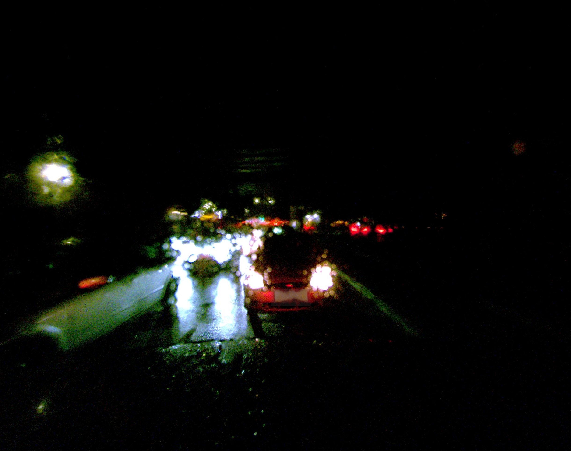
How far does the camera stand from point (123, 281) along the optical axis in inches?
123

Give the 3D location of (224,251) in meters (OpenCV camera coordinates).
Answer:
(-2.42, 1.01, 8.54)

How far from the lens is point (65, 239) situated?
1163 centimetres

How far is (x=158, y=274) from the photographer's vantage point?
396 centimetres

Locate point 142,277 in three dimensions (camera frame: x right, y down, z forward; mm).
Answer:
(-2392, 863, 3585)

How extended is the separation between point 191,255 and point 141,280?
4949mm

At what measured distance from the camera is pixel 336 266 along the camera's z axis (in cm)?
792

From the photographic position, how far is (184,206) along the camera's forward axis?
2528cm

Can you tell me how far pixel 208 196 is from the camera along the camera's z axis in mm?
23643

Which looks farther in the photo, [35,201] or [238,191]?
[238,191]

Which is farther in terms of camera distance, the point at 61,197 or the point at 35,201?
the point at 61,197

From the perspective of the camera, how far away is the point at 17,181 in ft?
31.6

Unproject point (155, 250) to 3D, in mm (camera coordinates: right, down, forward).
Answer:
(-2607, 498, 4317)

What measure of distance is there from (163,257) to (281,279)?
2669mm

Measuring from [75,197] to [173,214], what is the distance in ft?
34.1

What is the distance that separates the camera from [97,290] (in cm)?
250

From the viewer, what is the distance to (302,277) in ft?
12.2

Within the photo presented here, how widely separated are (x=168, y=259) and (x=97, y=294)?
2001 millimetres

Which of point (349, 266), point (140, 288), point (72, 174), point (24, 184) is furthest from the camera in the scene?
point (72, 174)

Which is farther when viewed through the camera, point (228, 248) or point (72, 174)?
point (72, 174)

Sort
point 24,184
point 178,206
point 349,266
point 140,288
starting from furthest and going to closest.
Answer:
point 178,206, point 24,184, point 349,266, point 140,288

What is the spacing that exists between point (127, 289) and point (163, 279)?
92 centimetres

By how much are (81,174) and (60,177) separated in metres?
2.31
